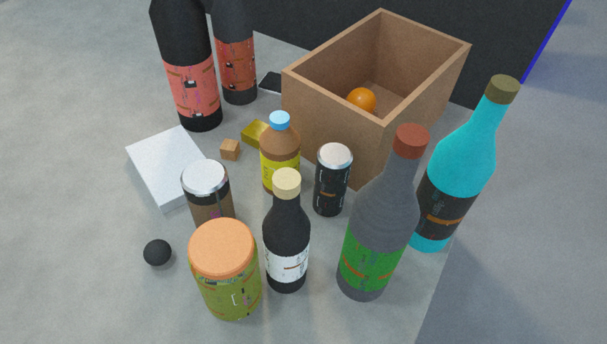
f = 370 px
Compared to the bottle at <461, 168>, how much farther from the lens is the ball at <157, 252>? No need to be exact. 3 inches.
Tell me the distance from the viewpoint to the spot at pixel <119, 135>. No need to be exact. 29 inches.
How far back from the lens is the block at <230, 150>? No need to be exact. 27 inches.
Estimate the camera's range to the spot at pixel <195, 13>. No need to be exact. 23 inches.
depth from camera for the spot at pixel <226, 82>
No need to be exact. 30 inches.
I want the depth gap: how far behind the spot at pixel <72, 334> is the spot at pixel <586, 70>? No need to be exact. 60 inches.
